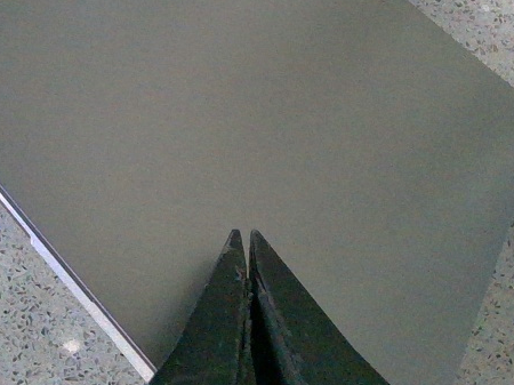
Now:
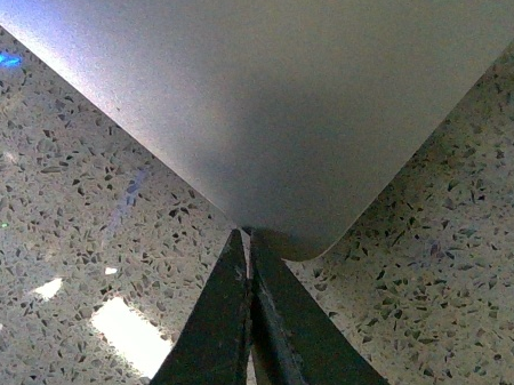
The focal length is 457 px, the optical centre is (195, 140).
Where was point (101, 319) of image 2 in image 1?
out of view
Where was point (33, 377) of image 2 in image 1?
out of view
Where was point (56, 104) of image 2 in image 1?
[85, 335]
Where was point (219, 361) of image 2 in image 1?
on the gripper
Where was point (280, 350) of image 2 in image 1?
on the gripper
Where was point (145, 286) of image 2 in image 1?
out of view
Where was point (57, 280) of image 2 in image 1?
out of view
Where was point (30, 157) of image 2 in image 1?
[60, 368]
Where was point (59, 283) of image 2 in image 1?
out of view
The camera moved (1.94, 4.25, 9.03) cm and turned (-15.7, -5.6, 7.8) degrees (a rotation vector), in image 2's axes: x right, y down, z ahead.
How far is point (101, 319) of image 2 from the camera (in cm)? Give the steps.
Match in image 1: out of view, so can't triangulate
Depth ≈ 12.8 cm
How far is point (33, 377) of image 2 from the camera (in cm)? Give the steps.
Match in image 1: out of view, so can't triangulate
Depth ≈ 13.2 cm
